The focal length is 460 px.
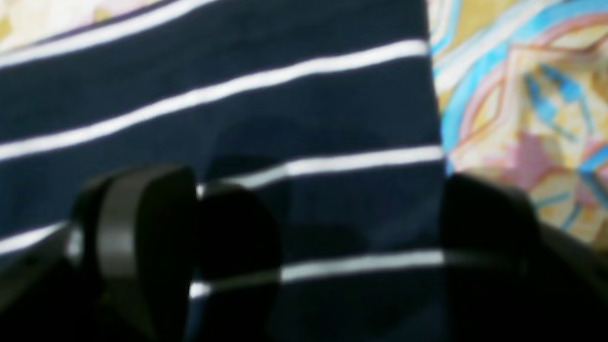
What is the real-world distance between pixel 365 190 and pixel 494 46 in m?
0.048

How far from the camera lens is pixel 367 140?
0.122 m

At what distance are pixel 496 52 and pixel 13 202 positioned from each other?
0.142 m

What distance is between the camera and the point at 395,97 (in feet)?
0.399

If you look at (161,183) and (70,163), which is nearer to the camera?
(161,183)

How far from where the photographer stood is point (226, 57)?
131 millimetres

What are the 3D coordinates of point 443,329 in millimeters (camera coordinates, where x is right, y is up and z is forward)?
(32, -37, 104)

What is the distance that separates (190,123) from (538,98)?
9.1 centimetres

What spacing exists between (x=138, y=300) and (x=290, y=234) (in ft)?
0.176

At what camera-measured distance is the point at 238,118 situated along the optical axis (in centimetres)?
12.9

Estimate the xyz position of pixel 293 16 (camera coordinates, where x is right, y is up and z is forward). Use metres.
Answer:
(-0.003, 0.040, 0.128)

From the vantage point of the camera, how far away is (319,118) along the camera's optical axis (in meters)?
0.125

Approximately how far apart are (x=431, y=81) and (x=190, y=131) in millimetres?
66

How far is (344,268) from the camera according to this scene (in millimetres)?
120

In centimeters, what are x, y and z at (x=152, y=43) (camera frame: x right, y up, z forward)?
(-4.3, 3.5, 13.5)

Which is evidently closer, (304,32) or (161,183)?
(161,183)

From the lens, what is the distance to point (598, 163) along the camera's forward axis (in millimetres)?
112

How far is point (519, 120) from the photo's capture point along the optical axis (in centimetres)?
11.6

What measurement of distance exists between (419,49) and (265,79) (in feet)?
0.134

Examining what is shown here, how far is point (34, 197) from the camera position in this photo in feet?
0.455
